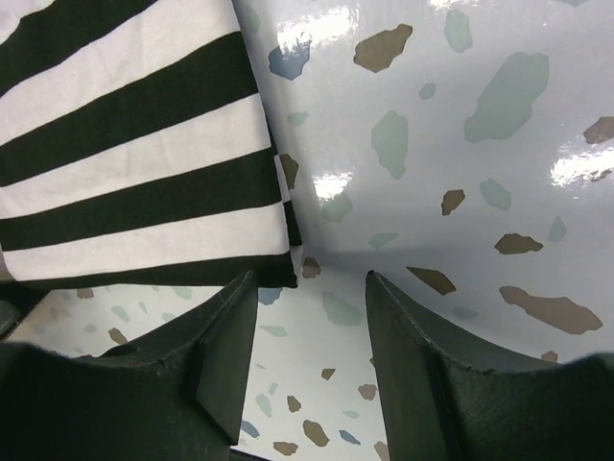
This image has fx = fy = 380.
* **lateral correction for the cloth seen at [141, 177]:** 7.6 centimetres left.
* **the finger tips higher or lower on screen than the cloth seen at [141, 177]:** Lower.
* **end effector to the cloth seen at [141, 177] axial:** 4.5 centimetres.
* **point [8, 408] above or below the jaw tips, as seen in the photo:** Below.
